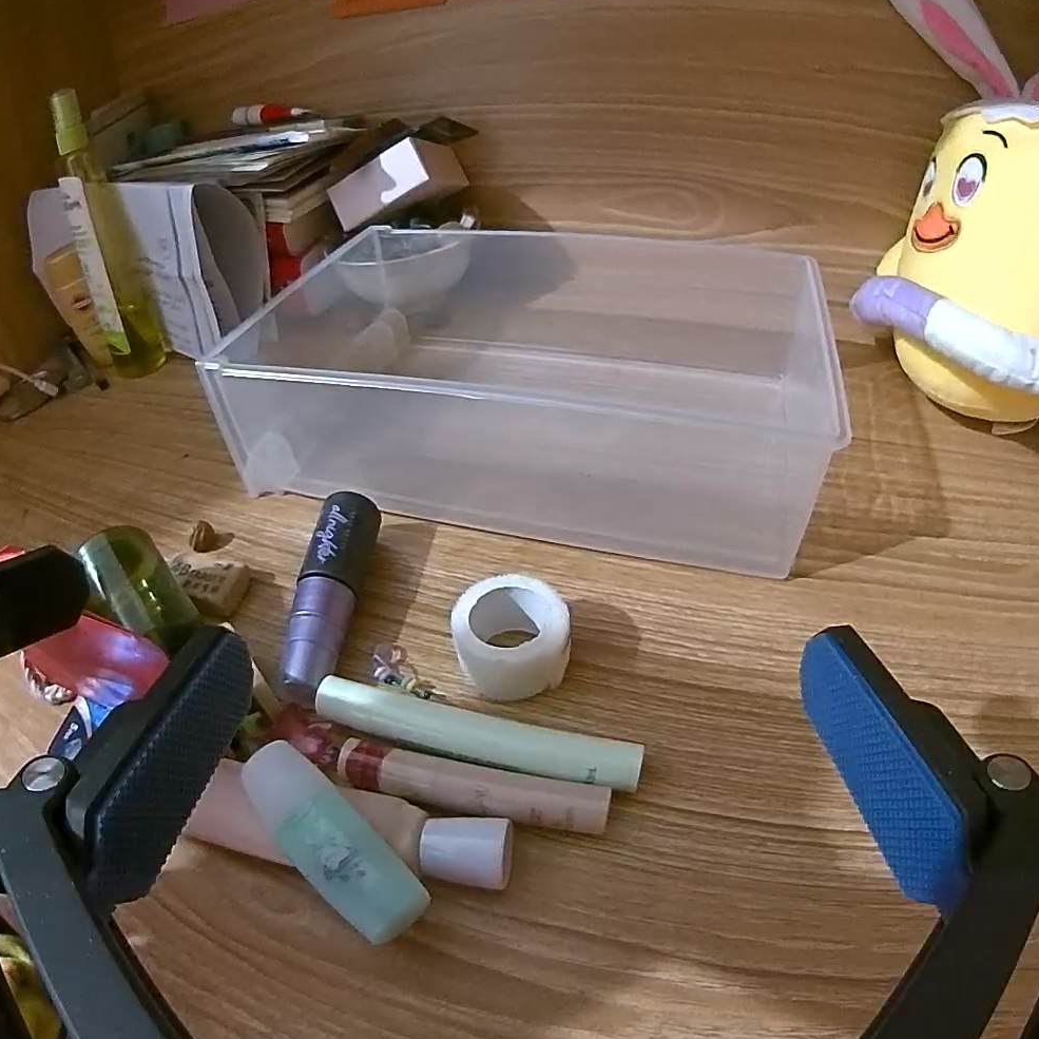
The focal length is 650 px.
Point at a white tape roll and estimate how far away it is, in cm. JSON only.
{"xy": [511, 622], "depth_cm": 23.2}
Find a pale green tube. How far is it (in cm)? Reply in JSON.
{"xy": [479, 738], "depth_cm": 18.5}
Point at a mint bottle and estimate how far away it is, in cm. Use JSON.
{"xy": [337, 854], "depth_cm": 14.2}
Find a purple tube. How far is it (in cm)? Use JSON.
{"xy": [326, 596], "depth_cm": 22.5}
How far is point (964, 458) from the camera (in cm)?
28.4
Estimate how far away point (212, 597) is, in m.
0.241
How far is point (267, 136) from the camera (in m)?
0.362
